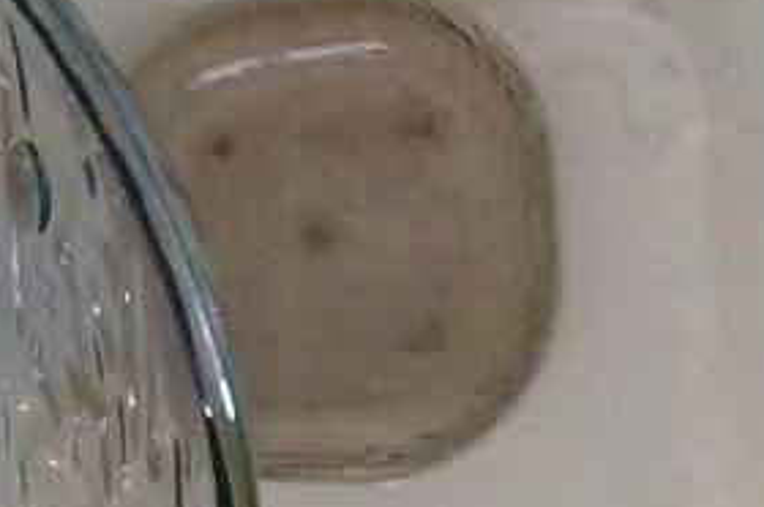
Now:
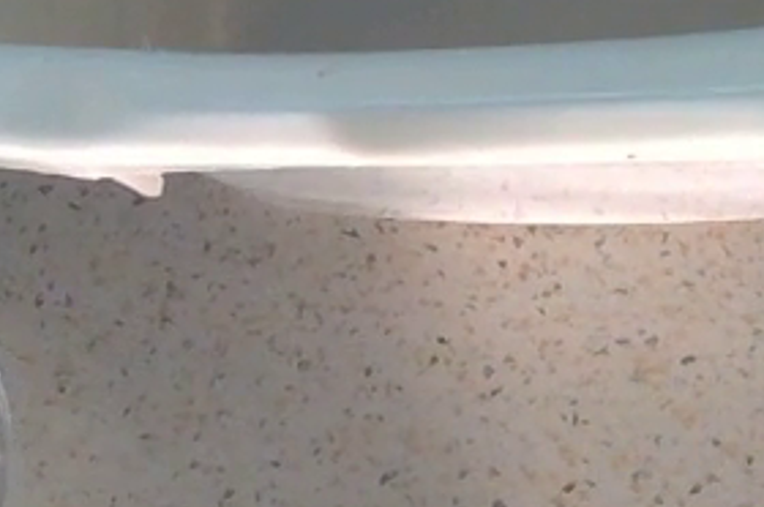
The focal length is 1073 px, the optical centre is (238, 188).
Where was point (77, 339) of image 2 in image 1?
out of view
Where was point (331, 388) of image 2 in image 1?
out of view
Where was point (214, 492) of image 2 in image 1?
out of view
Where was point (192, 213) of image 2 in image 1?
out of view
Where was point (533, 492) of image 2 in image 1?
out of view
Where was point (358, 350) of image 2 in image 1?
out of view
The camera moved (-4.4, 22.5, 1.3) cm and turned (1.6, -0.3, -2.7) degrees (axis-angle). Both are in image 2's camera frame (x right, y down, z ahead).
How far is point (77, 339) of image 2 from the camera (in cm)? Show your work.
In image 1: out of view, so can't triangulate
Estimated depth ≈ 31.5 cm
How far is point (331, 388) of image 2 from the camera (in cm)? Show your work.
In image 1: out of view, so can't triangulate
Estimated depth ≈ 28.7 cm
